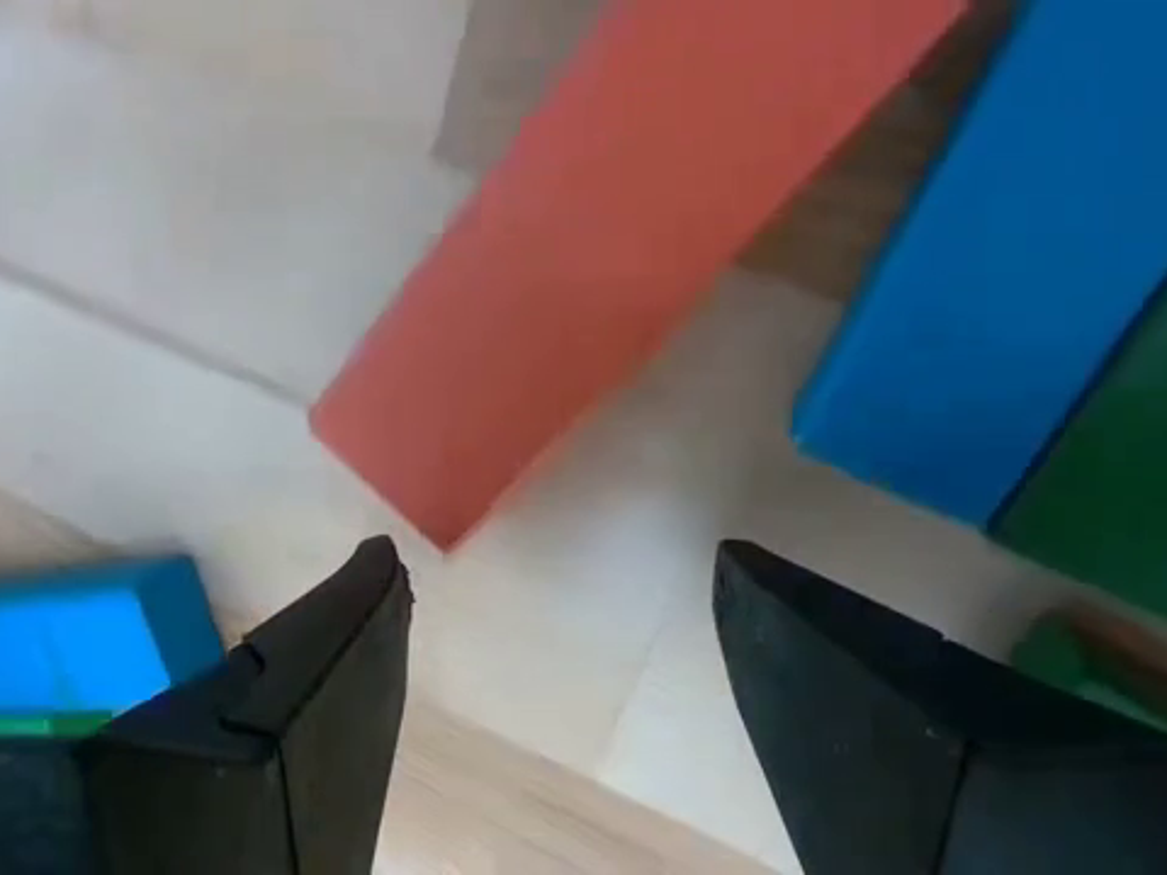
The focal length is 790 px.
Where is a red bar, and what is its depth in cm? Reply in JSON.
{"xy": [716, 88], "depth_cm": 8.5}
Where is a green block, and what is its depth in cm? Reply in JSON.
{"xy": [1131, 514], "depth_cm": 8.7}
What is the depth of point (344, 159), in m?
0.118
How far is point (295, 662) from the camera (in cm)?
7.0
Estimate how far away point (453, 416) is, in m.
0.106
